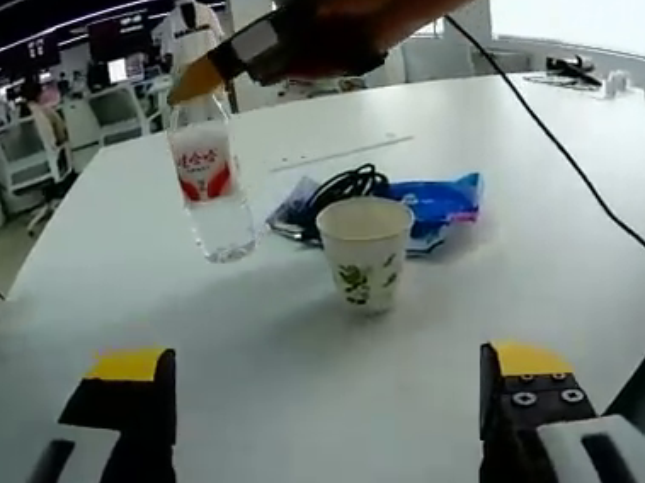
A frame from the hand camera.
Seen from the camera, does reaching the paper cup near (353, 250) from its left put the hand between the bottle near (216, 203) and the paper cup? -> yes
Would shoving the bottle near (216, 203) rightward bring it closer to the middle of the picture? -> yes
